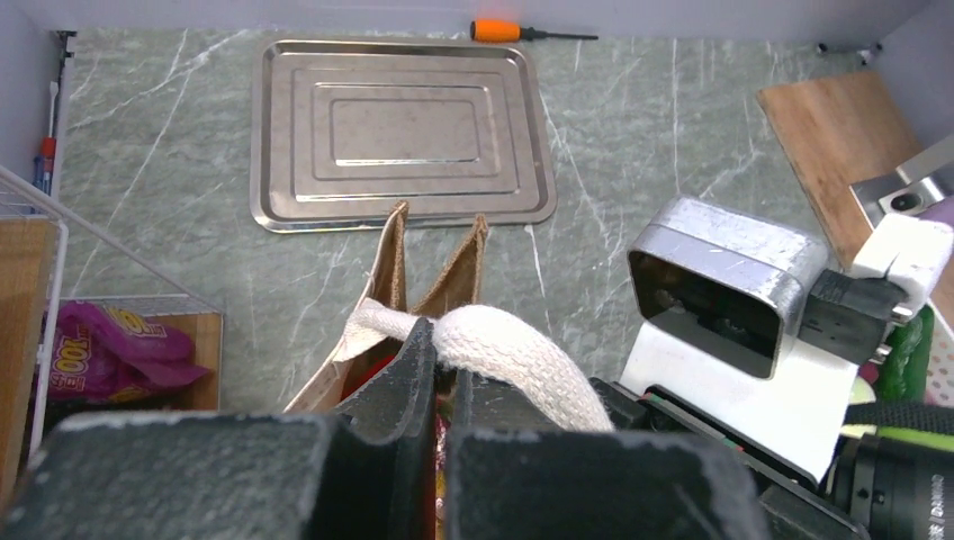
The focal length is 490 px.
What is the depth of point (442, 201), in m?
0.572
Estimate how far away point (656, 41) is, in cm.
70.7
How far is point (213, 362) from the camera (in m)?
0.470
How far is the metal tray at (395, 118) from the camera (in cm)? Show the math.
Physical size ≈ 35.2 cm
Edges: (252, 137), (546, 133)
Apparent size = √((546 - 252)² + (137 - 133)²) = 294 px
Depth = focal length · physical size / apparent size = 490 · 35.2 / 294 = 58.7 cm
